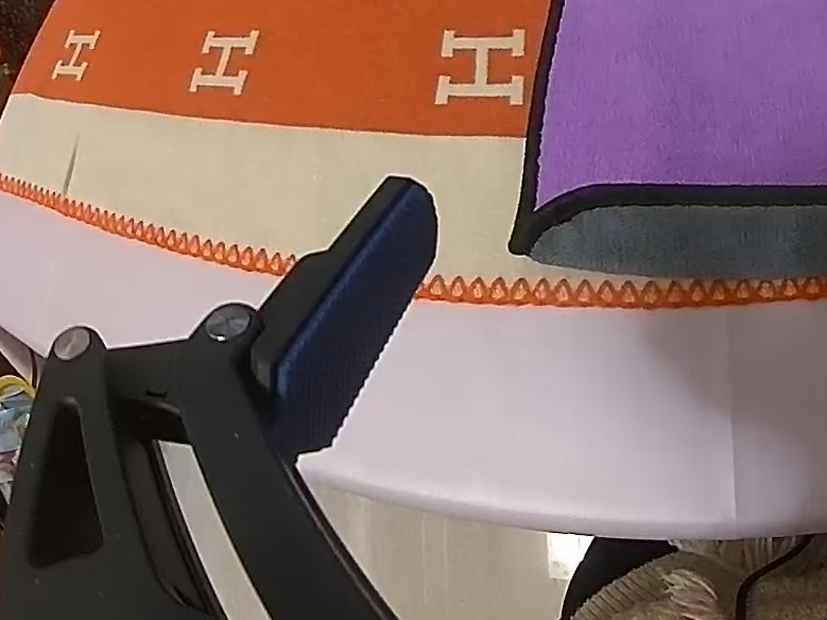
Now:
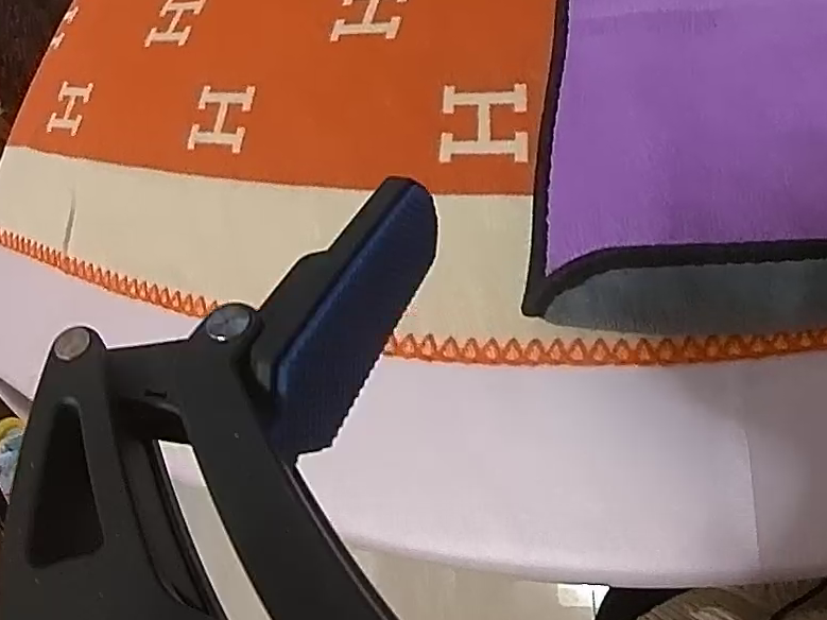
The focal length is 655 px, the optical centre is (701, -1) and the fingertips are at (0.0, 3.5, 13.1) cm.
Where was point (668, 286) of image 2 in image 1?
[655, 228]
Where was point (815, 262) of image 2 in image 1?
[804, 209]
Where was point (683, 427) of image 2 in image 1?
[666, 373]
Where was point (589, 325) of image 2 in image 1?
[575, 265]
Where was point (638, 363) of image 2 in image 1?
[622, 306]
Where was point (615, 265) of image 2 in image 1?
[603, 203]
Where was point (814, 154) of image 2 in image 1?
[811, 109]
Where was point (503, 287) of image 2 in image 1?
[492, 225]
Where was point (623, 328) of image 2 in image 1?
[609, 269]
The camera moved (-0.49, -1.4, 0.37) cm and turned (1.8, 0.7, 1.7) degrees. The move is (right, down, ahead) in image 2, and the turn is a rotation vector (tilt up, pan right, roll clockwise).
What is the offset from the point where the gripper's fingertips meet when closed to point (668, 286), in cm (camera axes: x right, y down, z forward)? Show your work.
Match in image 1: (655, 228)
Lens distortion: too large to triangulate
Depth by eye ≈ 22.9 cm
Right of the camera ≈ -1.3 cm
Down from the camera ≈ 10.8 cm
Offset = (right, down, depth) - fingertips = (-1.3, 10.8, 22.9) - (0.0, 3.5, 13.1) = (-1.3, 7.3, 9.8) cm
Would closing now pinch that exact spot? no
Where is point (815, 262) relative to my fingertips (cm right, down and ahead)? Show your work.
Match in image 1: (804, 209)
Lens distortion: too large to triangulate
Depth by eye ≈ 23.7 cm
Right of the camera ≈ 4.4 cm
Down from the camera ≈ 10.2 cm
Offset = (right, down, depth) - fingertips = (4.4, 10.2, 23.7) - (0.0, 3.5, 13.1) = (4.4, 6.7, 10.6) cm
Would closing now pinch that exact spot? no
